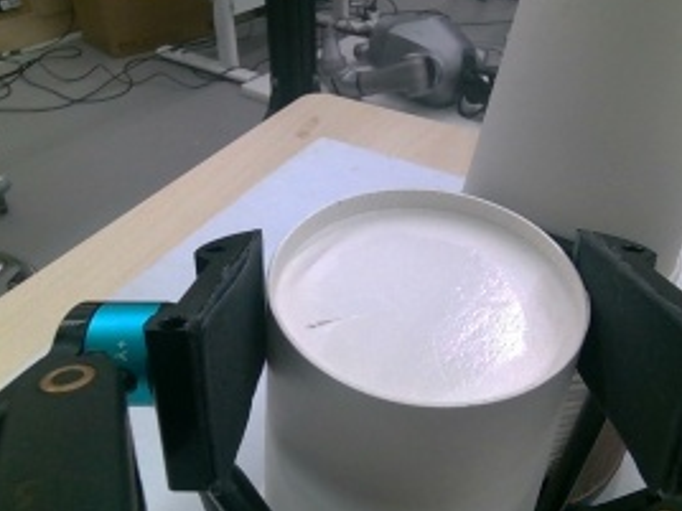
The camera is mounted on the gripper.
Euclidean the taller cup at pixel (617, 87)–the point at (316, 308): 0.09 m
measured depth of the taller cup at pixel (617, 87): 0.12 m
foreground pick, the point at (316, 308) vs the point at (438, 19): the point at (316, 308)
the point at (253, 49) vs the point at (436, 29) nearer camera: the point at (436, 29)
the point at (62, 100) camera distance: 1.92 m
measured depth of the point at (571, 189): 0.14 m
